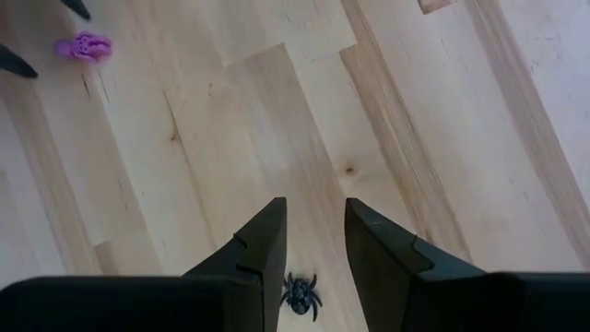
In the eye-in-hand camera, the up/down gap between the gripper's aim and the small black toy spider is 9 cm down.
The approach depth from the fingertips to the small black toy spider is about 5 cm.
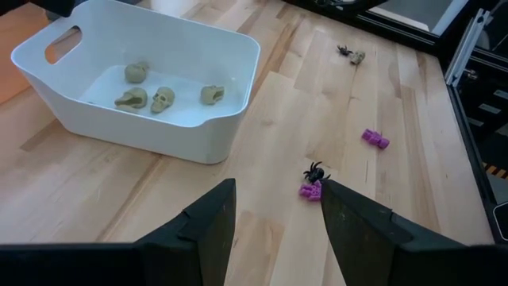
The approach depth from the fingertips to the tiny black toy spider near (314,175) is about 16 cm.
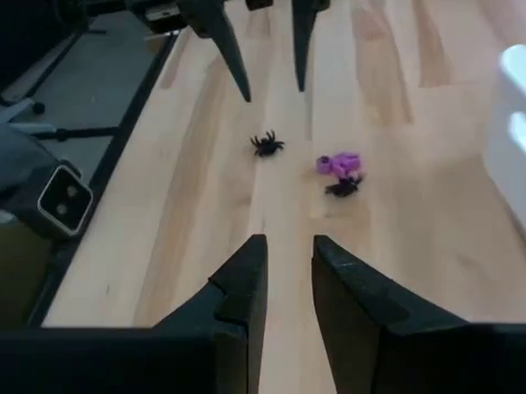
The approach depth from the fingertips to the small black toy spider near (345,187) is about 16 cm.
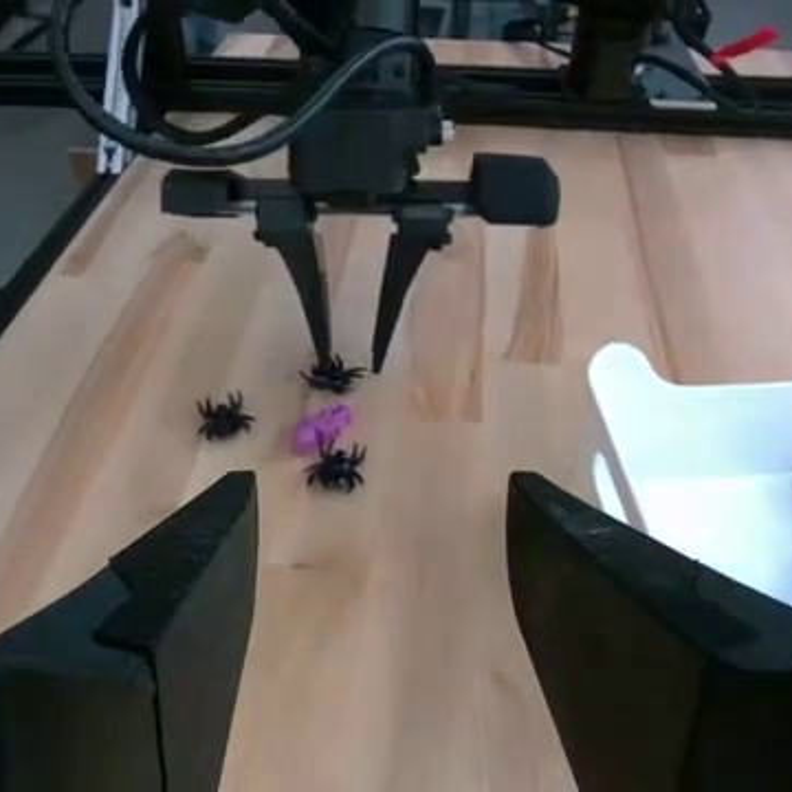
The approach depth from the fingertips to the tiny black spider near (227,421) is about 23 cm.
